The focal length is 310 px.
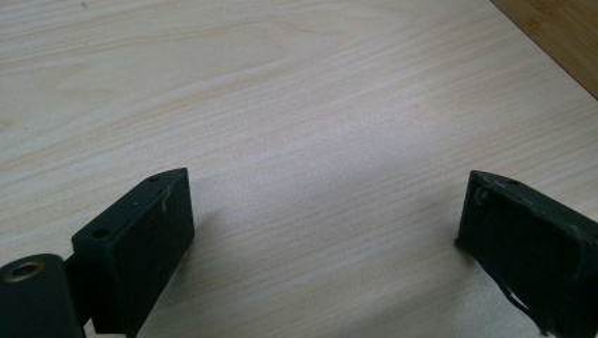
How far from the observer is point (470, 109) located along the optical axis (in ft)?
0.421

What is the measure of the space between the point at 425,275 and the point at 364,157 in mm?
47

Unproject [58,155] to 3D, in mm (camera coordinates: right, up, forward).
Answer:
(-97, 6, 123)

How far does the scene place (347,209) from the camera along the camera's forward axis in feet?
0.364

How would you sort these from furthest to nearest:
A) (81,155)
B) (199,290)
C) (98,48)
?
(98,48)
(81,155)
(199,290)

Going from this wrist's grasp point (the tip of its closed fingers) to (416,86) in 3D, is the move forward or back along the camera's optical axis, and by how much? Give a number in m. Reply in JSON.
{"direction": "forward", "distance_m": 0.023}

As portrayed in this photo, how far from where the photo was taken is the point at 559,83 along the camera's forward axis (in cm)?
13.4

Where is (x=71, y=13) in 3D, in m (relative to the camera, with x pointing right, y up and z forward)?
(-0.122, 0.084, 0.163)

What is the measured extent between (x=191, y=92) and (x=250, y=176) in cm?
5.2

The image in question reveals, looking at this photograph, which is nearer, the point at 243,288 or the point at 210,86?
the point at 243,288

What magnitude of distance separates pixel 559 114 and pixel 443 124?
49mm

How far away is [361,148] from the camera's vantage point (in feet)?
0.401

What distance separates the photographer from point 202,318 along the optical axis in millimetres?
96

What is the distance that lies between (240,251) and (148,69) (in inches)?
3.89

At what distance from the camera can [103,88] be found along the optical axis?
0.139m

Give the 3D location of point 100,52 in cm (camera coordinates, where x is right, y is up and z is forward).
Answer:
(-9.7, 5.7, 14.9)

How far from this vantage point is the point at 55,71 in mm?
144

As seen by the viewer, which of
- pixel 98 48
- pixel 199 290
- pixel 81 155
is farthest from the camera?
pixel 98 48

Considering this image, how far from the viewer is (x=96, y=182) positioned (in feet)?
0.384

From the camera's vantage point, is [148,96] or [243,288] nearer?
[243,288]

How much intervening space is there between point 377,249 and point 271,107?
0.232 feet

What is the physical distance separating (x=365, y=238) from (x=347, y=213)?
0.036 feet

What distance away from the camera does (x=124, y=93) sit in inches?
5.41

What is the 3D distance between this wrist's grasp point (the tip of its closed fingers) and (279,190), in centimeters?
1.7

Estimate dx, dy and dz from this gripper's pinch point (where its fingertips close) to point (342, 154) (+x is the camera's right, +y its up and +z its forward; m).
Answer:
(0.007, 0.013, 0.008)

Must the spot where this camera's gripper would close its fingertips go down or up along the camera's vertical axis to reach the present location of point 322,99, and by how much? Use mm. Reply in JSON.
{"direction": "up", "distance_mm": 38}
